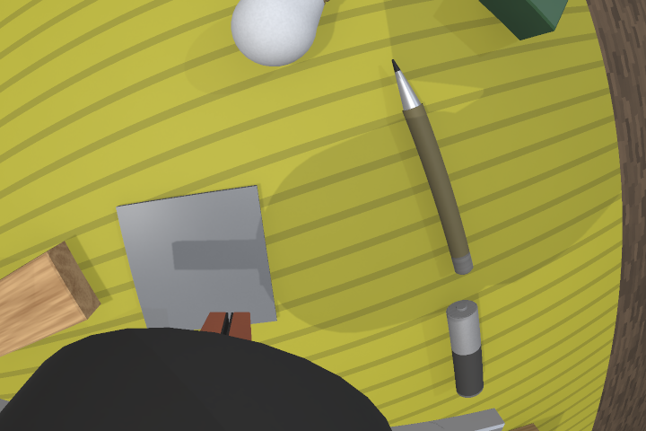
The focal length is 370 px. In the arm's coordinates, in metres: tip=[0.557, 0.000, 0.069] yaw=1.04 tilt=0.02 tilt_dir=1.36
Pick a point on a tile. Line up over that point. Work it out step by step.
Tile: at (198, 257)
Going straight down, the gripper lands at: (240, 284)
Error right in the image ≈ -0.016 m
Error up in the image ≈ 0.011 m
Image right, in the arm's axes = (cos(yaw), sin(yaw)) = (cos(1.04), sin(1.04)) = (0.506, 0.862)
Image up, in the arm's axes = (-sin(yaw), cos(yaw)) = (-0.862, 0.506)
Move = error right × image right + error up × image up = -0.016 × (0.506, 0.862) + 0.011 × (-0.862, 0.506) = (-0.018, -0.008) m
Goal = tip + move = (0.557, 0.000) + (-0.018, -0.008) = (0.539, -0.008) m
Length of the move = √((-0.018)² + (-0.008)²) = 0.01970 m
Lined up to begin with (within 0.02 m)? 0.01970 < 0.02, so yes
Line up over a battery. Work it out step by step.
Battery: at (466, 347)
Going straight down, the gripper lands at: (240, 284)
Error right in the image ≈ 0.096 m
Error up in the image ≈ -0.032 m
Image right, in the arm's axes = (cos(yaw), sin(yaw)) = (cos(1.04), sin(1.04)) = (0.506, 0.862)
Image up, in the arm's axes = (-sin(yaw), cos(yaw)) = (-0.862, 0.506)
Move = error right × image right + error up × image up = 0.096 × (0.506, 0.862) + (-0.032) × (-0.862, 0.506) = (0.076, 0.067) m
Goal = tip + move = (0.557, 0.000) + (0.076, 0.067) = (0.633, 0.067) m
Length of the move = √(0.076² + 0.067²) = 0.101 m
Lined up to begin with (within 0.02 m)? 0.101 ≥ 0.02, so no
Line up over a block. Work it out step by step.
Block: at (25, 306)
Going straight down, the gripper lands at: (240, 284)
Error right in the image ≈ -0.092 m
Error up in the image ≈ -0.008 m
Image right, in the arm's axes = (cos(yaw), sin(yaw)) = (cos(1.04), sin(1.04)) = (0.506, 0.862)
Image up, in the arm's axes = (-sin(yaw), cos(yaw)) = (-0.862, 0.506)
Move = error right × image right + error up × image up = -0.092 × (0.506, 0.862) + (-0.008) × (-0.862, 0.506) = (-0.040, -0.083) m
Goal = tip + move = (0.557, 0.000) + (-0.040, -0.083) = (0.517, -0.083) m
Length of the move = √((-0.040)² + (-0.083)²) = 0.092 m
Lined up to begin with (within 0.02 m)? 0.092 ≥ 0.02, so no
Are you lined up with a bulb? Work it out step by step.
Bulb: at (275, 29)
Going straight down, the gripper lands at: (240, 284)
Error right in the image ≈ 0.014 m
Error up in the image ≈ 0.088 m
Image right, in the arm's axes = (cos(yaw), sin(yaw)) = (cos(1.04), sin(1.04)) = (0.506, 0.862)
Image up, in the arm's axes = (-sin(yaw), cos(yaw)) = (-0.862, 0.506)
Move = error right × image right + error up × image up = 0.014 × (0.506, 0.862) + 0.088 × (-0.862, 0.506) = (-0.069, 0.057) m
Goal = tip + move = (0.557, 0.000) + (-0.069, 0.057) = (0.488, 0.057) m
Length of the move = √((-0.069)² + 0.057²) = 0.089 m
Lined up (within 0.02 m)? 0.089 ≥ 0.02, so no
